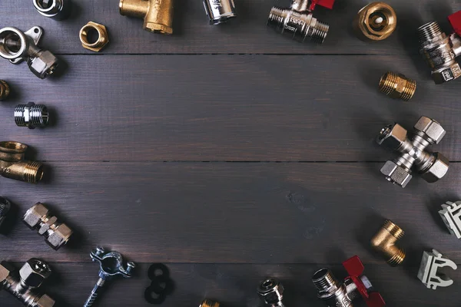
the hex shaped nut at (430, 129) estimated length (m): 0.03
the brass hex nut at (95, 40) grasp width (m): 0.03
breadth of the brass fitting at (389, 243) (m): 0.03
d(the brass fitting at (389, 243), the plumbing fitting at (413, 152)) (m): 0.09
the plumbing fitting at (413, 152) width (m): 0.06
